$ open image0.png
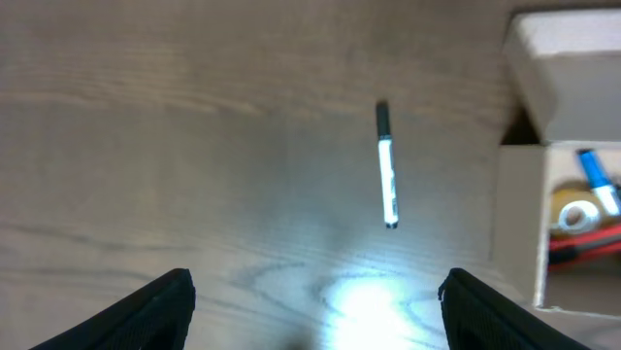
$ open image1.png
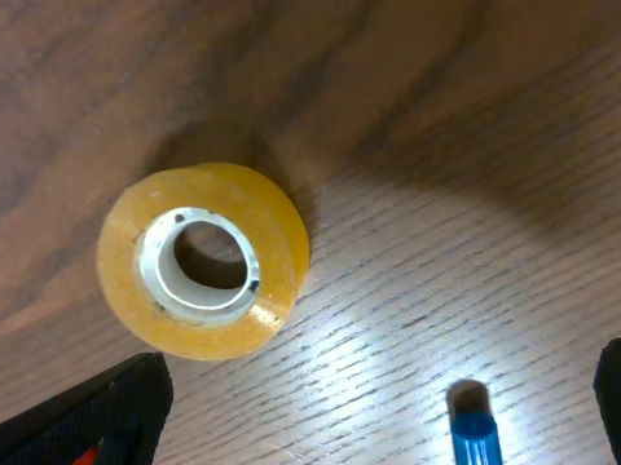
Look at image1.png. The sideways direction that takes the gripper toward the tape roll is left.
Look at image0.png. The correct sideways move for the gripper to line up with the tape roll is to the right.
